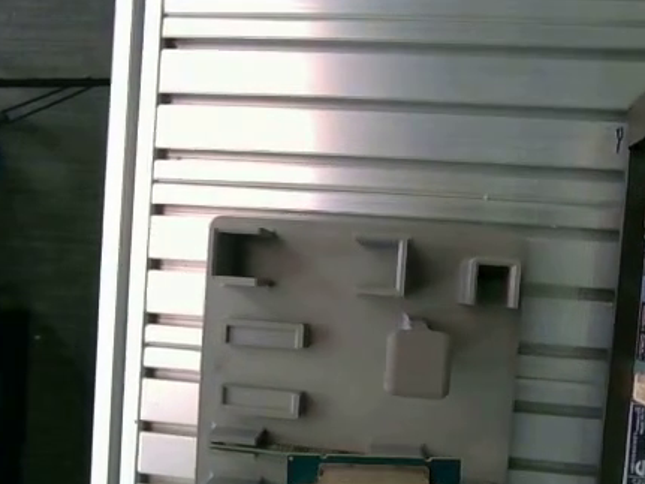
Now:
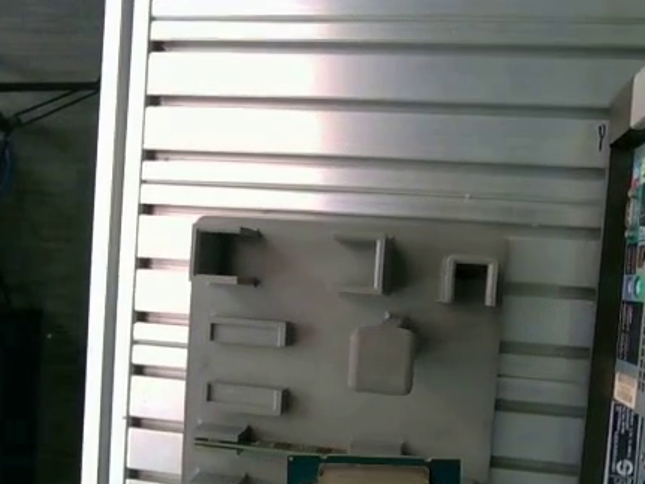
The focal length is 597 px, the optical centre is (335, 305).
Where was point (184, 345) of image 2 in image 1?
[197, 347]
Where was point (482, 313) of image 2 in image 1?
[502, 315]
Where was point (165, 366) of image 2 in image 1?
[177, 368]
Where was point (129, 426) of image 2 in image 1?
[140, 430]
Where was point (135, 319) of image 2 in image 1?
[146, 321]
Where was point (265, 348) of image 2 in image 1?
[282, 350]
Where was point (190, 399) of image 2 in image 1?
[205, 402]
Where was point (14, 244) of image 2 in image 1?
[0, 244]
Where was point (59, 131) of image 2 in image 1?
[48, 128]
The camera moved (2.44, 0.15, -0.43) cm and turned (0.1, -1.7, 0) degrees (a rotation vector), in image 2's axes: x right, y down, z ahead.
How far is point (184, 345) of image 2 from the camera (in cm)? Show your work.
Match in image 1: (197, 347)
Lens distortion: small
With the camera's turn undone = (197, 347) rotated by (-0.1, 1.7, 0) degrees = (216, 348)
Disparity in x = 216 - 184 = 32 px
Pixels from centre = 216 - 335 = -119 px
Depth = (focal length × move right - pixels from centre × move ahead) / disparity = (597 × 2.44 - (-119) × (-0.43)) / 32 = (1456.68 - 51.17) / 32 = 1405.51 / 32 = 43.9 cm
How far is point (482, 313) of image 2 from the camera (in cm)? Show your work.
Match in image 1: (502, 315)
Lens distortion: small
With the camera's turn undone = (502, 315) rotated by (-0.1, 1.7, 0) degrees = (521, 316)
Disparity in x = 521 - 482 = 39 px
Pixels from centre = 521 - 335 = 186 px
Depth = (focal length × move right - pixels from centre × move ahead) / disparity = (597 × 2.44 - 186 × (-0.43)) / 39 = (1456.68 - (-79.98)) / 39 = 1536.66 / 39 = 39.4 cm
